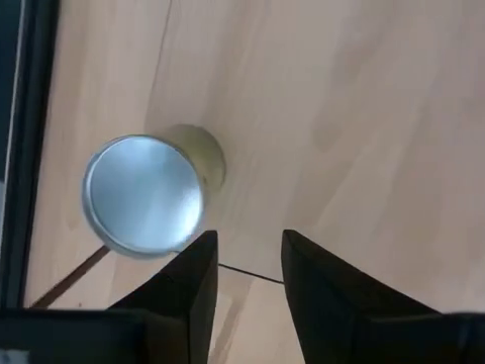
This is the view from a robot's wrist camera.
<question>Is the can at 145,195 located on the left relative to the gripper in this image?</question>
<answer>Yes.</answer>
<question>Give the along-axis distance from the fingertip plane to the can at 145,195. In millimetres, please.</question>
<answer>Approximately 63 mm.</answer>
